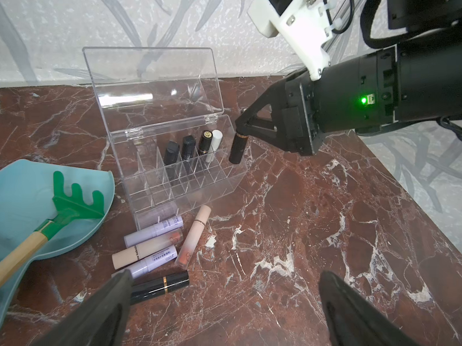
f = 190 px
Input: In the gripper's camera frame: up or down to point at the loose black lipstick located at 160,289?
Output: down
Input: The green rake located at 77,200 closer than 60 cm to the fingertips? True or false?
Output: true
Input: tcp to the teal scoop located at 22,203 along the approach axis, how far
I need it in cm. Number only.
Output: 15.1
